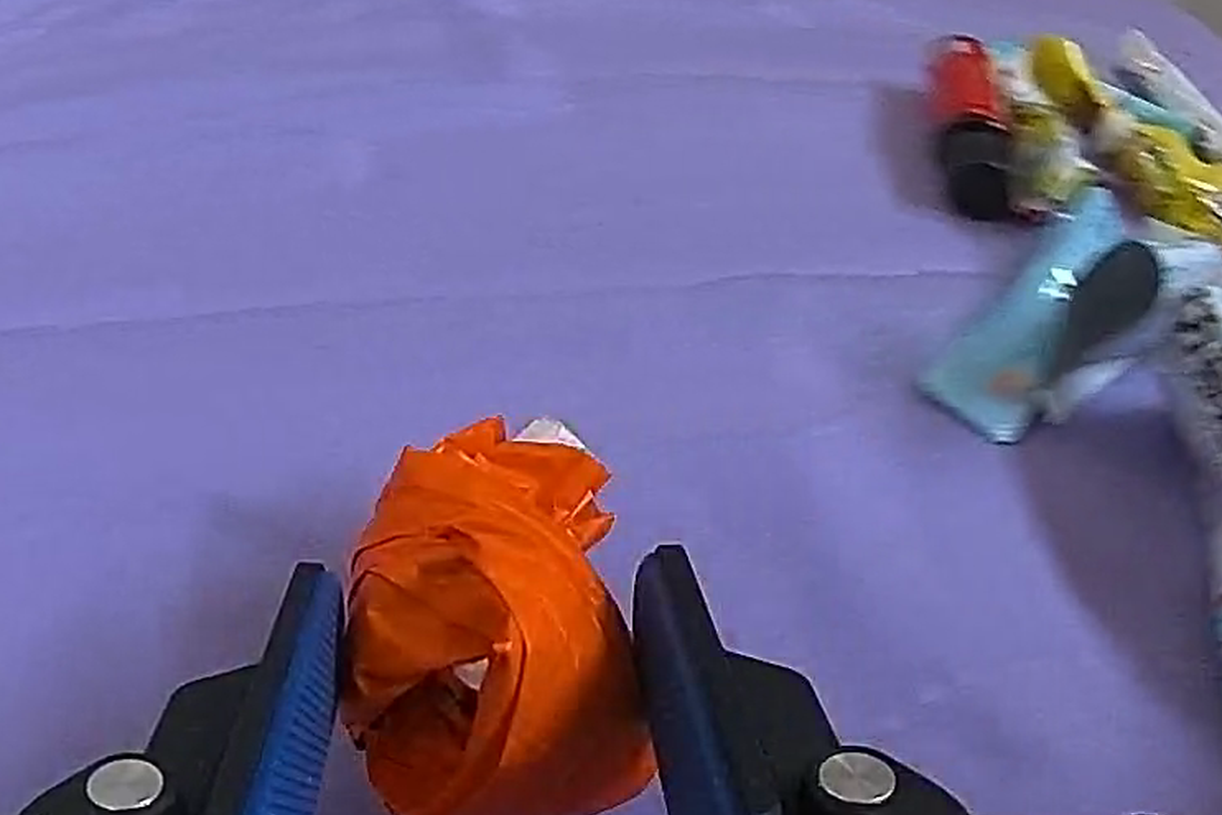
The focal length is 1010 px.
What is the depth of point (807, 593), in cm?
16.1
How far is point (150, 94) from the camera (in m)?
0.28
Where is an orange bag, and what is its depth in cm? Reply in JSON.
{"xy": [494, 717], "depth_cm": 10.1}
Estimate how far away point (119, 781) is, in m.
0.08
